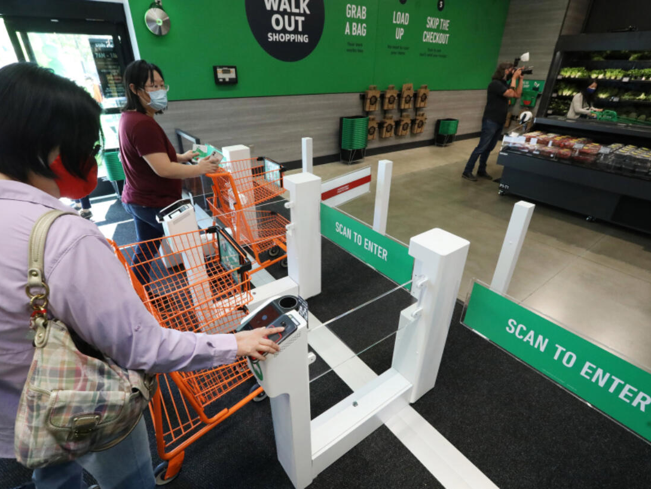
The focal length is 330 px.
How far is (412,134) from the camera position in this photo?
777 centimetres

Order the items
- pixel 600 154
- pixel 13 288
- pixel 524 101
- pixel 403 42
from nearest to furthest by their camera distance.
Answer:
pixel 13 288 → pixel 600 154 → pixel 403 42 → pixel 524 101

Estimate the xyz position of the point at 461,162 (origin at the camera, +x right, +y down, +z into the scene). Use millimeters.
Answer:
(2882, -1737, 6985)

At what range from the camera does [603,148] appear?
168 inches

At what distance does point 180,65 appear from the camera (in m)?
4.44

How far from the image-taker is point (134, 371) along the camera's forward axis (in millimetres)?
877

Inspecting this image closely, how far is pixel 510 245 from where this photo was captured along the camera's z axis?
2.21 meters

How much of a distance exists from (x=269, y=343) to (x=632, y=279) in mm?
3819

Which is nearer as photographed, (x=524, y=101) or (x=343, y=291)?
(x=343, y=291)

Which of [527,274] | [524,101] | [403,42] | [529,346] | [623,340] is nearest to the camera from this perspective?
[529,346]

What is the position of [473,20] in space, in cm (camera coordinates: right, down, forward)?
(340, -512, 754)

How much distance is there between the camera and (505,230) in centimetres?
415

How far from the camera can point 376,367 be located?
223cm

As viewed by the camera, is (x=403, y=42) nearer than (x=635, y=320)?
No

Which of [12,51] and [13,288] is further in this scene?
[12,51]

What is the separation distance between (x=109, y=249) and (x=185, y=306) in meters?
1.16

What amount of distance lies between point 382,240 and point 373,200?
3.10 metres

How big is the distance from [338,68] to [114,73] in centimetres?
350

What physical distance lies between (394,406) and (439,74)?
7.75 m

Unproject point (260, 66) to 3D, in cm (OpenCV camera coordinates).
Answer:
(-101, -275, 509)

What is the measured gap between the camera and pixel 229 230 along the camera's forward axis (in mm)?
3139

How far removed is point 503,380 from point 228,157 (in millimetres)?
2896

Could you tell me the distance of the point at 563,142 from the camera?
4.48m
